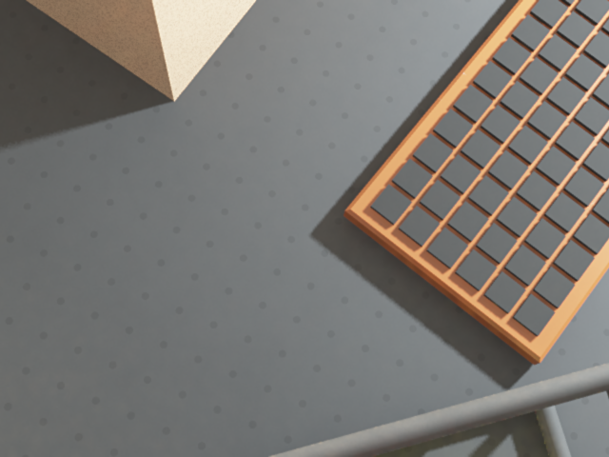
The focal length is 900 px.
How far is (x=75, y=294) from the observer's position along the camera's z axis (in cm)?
47.7

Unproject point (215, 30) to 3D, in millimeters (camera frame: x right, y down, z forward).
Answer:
(-49, -109, 498)

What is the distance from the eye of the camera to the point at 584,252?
0.48 m

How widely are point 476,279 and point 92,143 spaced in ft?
0.73

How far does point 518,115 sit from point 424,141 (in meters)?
0.06

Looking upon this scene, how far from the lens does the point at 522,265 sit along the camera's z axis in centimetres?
47.7

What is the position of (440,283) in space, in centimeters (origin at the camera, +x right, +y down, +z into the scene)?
(7.2, 2.9, 47.7)

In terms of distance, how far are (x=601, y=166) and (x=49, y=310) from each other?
1.014 feet

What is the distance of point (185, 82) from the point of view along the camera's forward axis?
1.657ft

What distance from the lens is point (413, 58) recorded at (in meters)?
0.52

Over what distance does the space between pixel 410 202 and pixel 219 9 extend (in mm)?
146

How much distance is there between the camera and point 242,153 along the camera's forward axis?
0.50m

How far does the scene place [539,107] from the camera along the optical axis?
505 mm

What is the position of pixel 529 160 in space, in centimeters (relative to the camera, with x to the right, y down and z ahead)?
(12.4, -3.7, 49.3)

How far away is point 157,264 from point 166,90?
9.7 cm

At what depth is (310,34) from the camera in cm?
52.4

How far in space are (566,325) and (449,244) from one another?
75 mm

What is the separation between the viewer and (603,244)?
48.2cm
